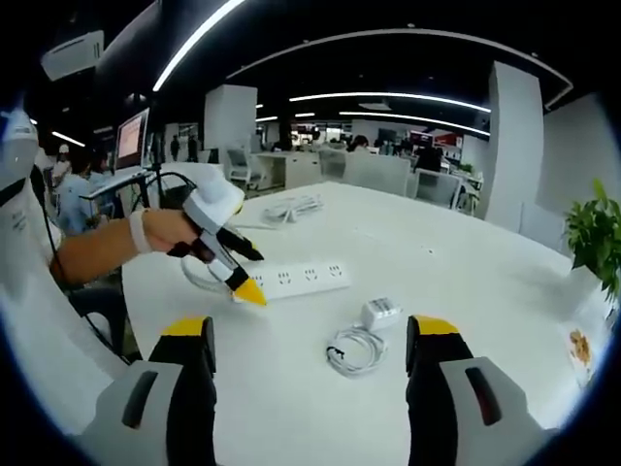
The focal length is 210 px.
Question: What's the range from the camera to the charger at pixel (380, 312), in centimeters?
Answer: about 24.6 centimeters

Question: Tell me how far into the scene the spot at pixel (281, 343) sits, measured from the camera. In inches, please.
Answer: about 9.3 inches

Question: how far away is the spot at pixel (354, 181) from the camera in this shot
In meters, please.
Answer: about 1.366 meters

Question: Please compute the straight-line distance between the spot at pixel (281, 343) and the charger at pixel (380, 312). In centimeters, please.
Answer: about 13.6 centimeters

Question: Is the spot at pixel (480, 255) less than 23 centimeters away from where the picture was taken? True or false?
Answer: false

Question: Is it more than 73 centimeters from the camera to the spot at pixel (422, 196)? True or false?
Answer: true

